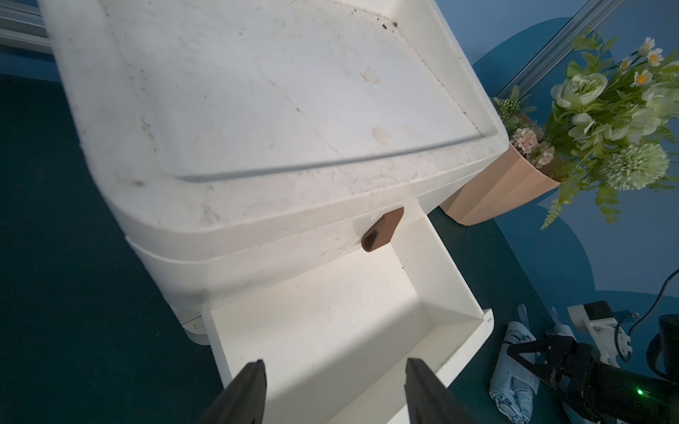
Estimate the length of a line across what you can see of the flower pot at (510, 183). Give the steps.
True size ≈ 16.5 cm
Edge pixels: (464, 224), (533, 166)
Size in pixels = √((533 − 464)² + (224 − 166)²) = 90 px
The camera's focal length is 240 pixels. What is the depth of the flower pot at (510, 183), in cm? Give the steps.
Depth = focal length × true size ÷ size in pixels = 240 × 16.5 ÷ 90 = 44.0 cm
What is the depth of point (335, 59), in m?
0.16
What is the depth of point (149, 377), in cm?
22.8
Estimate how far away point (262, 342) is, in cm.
21.0
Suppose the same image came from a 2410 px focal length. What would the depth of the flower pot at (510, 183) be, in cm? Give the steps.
Depth = focal length × true size ÷ size in pixels = 2410 × 16.5 ÷ 90 = 441.8 cm
